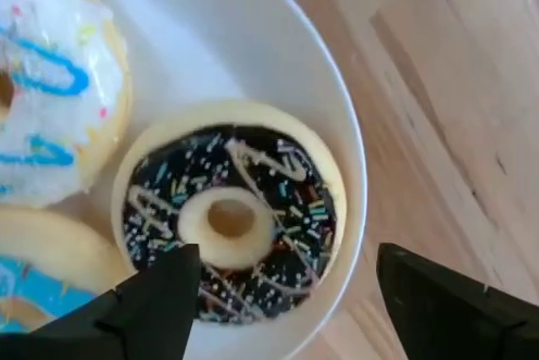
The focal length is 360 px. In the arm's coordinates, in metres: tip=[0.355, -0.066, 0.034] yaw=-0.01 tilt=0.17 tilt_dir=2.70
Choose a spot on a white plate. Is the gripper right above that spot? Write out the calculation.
White plate: pixel (265, 65)
Going straight down, the gripper lands at: (295, 251)
Gap right in the image ≈ -0.013 m
Gap up in the image ≈ 0.057 m
Image right, in the arm's axes = (cos(yaw), sin(yaw)) = (cos(-0.01), sin(-0.01)) = (1.000, -0.010)
Image up, in the arm's axes = (-sin(yaw), cos(yaw)) = (0.010, 1.000)
Move = gap right · image right + gap up · image up = -0.013 · (1.000, -0.010) + 0.057 · (0.010, 1.000) = (-0.012, 0.057) m
Target = tip + move = (0.355, -0.066) + (-0.012, 0.057) = (0.343, -0.009) m
Distance to move = √((-0.012)² + 0.057²) = 0.058 m
Lined up (within 0.02 m)? 0.058 ≥ 0.02, so no
